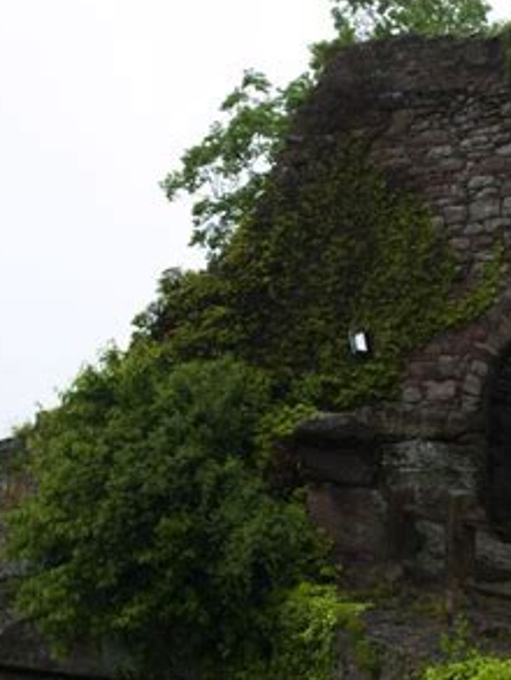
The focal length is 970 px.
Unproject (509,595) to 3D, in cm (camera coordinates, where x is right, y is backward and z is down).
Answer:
(157, -578, 157)

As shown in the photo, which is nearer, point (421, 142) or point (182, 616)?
point (182, 616)

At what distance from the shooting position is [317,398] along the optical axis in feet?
34.3

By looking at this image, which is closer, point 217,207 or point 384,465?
point 384,465

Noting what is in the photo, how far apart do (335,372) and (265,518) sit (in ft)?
9.28

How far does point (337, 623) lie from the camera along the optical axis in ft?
23.6

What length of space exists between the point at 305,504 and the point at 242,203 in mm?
11400

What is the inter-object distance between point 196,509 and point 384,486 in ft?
7.87

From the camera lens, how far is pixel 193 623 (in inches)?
321

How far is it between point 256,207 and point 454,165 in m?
2.40

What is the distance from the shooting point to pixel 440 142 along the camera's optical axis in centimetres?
1150

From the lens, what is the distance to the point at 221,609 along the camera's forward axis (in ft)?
26.7

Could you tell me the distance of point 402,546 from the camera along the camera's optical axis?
891 centimetres

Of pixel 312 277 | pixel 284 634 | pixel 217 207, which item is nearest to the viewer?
pixel 284 634

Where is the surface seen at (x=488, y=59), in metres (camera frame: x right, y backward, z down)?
(2.79, -11.60, -3.35)

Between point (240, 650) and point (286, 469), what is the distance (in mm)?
1846

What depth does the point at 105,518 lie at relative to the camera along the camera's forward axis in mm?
8168

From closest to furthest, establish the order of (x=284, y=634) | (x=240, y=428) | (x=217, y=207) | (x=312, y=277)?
(x=284, y=634)
(x=240, y=428)
(x=312, y=277)
(x=217, y=207)

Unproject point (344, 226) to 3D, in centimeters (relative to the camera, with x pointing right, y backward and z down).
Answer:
(106, -1148, -134)

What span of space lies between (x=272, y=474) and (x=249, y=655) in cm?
180

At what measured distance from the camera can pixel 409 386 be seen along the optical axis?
10.8m

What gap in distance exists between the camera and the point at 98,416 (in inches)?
375
